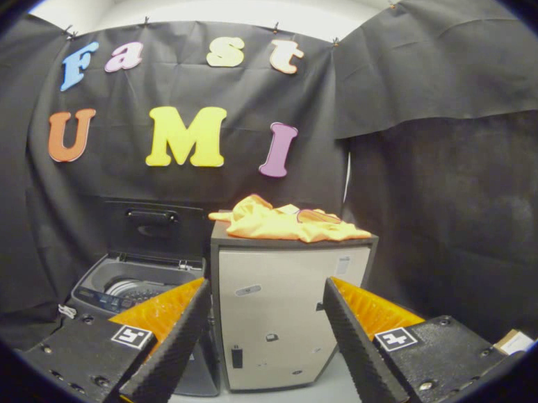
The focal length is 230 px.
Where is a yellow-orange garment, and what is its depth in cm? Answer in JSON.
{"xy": [258, 221], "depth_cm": 45.6}
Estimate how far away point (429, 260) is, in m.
0.631
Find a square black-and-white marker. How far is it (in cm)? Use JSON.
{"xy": [395, 338], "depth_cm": 6.7}
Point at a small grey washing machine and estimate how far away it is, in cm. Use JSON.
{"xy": [153, 260], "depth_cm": 69.9}
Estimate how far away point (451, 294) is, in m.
0.512
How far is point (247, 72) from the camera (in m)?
0.954
